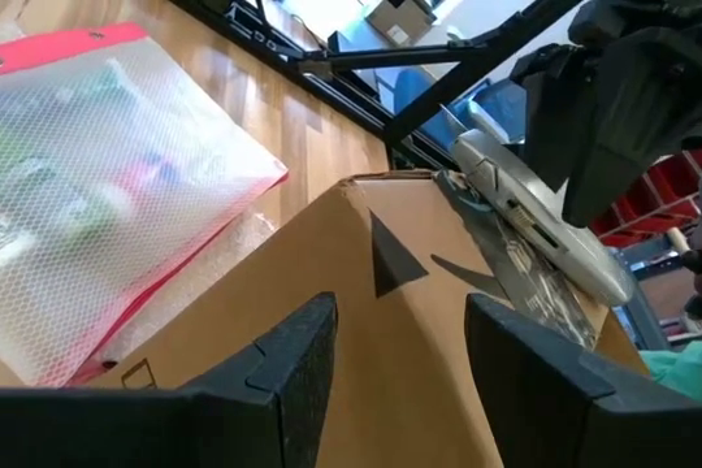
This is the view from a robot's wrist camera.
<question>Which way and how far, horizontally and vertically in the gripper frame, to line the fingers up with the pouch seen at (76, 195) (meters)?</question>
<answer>0.217 meters to the left / 0.021 meters down</answer>
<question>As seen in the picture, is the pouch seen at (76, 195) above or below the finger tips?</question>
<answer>above</answer>
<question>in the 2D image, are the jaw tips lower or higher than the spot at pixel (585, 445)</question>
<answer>higher</answer>
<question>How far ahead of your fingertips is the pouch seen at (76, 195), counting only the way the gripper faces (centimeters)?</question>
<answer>about 20.6 centimeters</answer>
